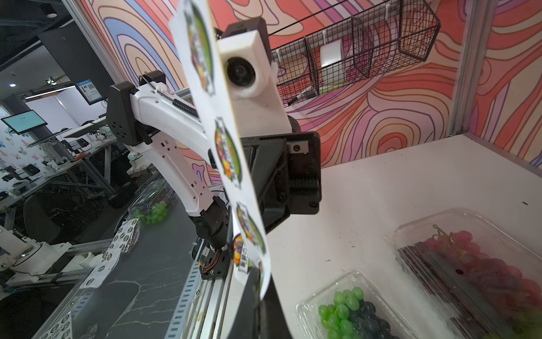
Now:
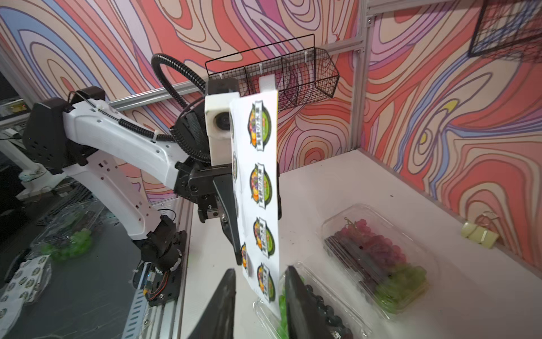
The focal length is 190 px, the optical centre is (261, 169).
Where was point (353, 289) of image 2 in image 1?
[439, 325]
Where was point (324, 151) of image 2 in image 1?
[407, 137]
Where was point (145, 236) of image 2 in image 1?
[198, 214]
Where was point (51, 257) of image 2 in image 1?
[139, 220]
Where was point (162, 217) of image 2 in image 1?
[214, 198]
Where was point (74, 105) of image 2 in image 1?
[138, 87]
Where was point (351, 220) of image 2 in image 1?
[444, 230]
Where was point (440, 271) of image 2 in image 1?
out of view
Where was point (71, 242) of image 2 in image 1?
[152, 210]
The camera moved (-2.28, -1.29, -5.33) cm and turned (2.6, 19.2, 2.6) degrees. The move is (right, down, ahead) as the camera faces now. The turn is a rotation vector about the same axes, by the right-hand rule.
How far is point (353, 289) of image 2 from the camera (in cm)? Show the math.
In image 1: (439, 325)
Lens distortion: small, but non-square pixels can throw off triangulation
Depth by eye ~ 40.8 cm
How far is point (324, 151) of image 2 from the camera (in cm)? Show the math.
In image 1: (407, 137)
Lens distortion: small
Without the rotation = (407, 137) rotated by (-2.6, -19.2, -2.6) degrees = (322, 146)
Parallax in y = 146 - 151 = -5 px, too small to triangulate
Depth by eye ~ 86.7 cm
